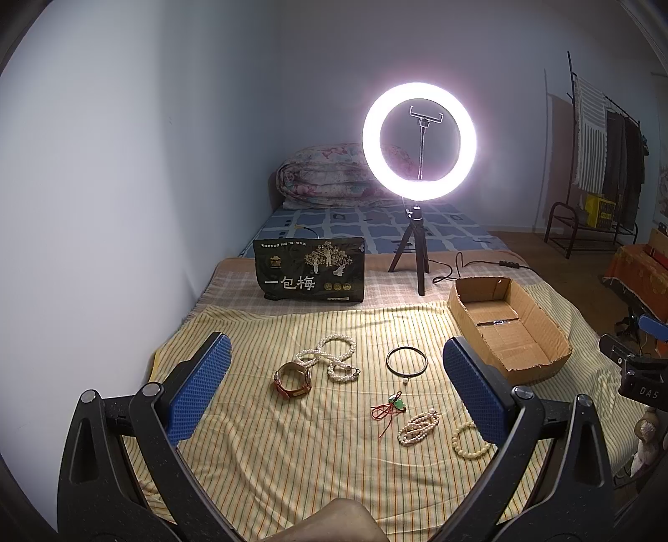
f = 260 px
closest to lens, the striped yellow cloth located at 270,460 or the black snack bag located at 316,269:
the striped yellow cloth
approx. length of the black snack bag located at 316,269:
9 inches
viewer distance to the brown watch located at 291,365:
15 inches
